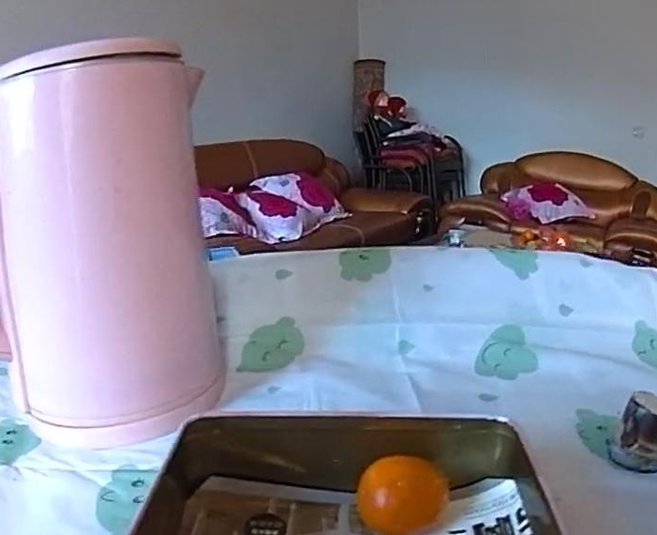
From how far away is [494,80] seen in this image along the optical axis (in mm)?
4240

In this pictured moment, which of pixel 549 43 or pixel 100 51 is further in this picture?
pixel 549 43

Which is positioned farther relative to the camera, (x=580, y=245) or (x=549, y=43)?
(x=549, y=43)

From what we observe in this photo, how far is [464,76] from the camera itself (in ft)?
14.254

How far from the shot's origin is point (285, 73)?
391.8 cm

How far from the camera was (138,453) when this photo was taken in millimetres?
295

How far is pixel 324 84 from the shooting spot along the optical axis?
4.359 meters

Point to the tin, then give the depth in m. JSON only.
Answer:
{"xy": [529, 484], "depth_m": 0.207}

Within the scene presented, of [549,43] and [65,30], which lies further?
[549,43]

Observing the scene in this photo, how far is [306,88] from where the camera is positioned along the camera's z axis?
4146 millimetres

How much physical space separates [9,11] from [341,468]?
273.6 cm

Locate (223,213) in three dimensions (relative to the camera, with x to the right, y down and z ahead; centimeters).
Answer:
(-45.2, -24.4, 248.3)

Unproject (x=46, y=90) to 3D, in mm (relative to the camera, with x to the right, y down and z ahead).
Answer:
(-142, -100, 266)

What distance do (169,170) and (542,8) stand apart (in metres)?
4.490

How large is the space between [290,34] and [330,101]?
69.3 cm

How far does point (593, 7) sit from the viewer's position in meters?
3.743

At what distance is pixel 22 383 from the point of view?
30.6 cm

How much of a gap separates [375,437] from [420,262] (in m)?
0.255
